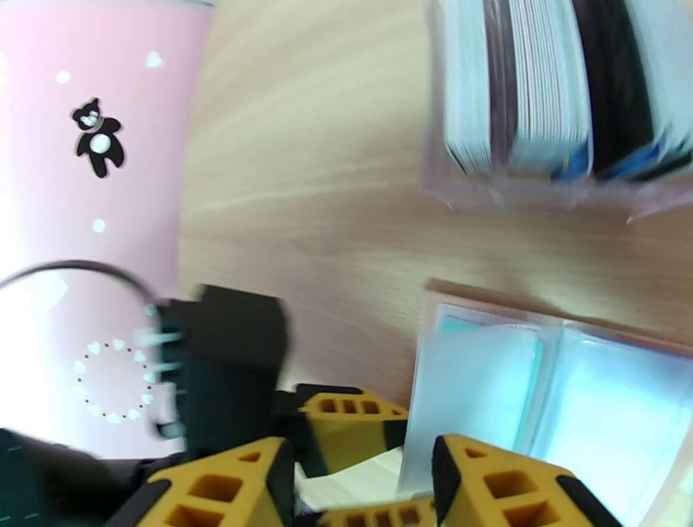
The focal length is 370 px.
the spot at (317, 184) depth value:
25.2cm
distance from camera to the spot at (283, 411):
16.6cm
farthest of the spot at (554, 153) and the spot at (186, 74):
The spot at (186, 74)
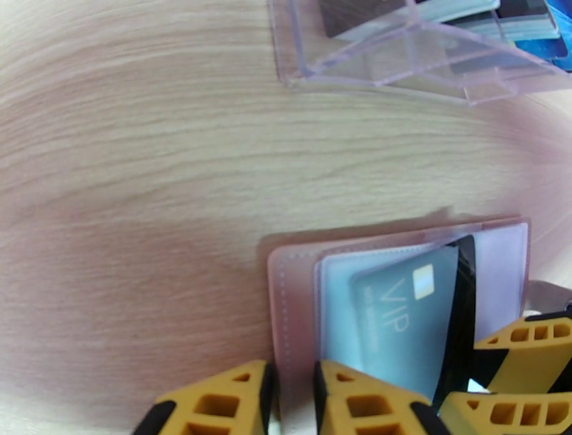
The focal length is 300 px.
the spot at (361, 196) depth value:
9.9cm
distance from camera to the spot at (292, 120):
9.0cm
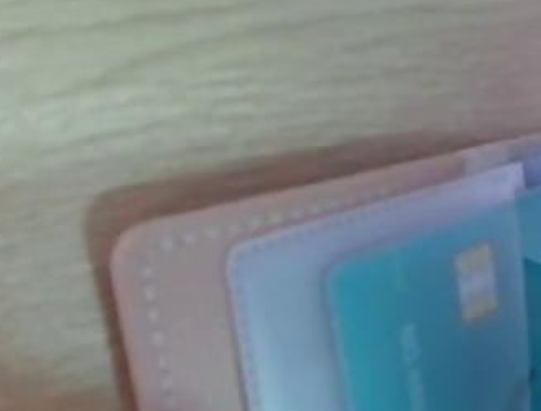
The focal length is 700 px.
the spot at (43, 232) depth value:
8.0cm
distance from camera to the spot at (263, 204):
9.4cm
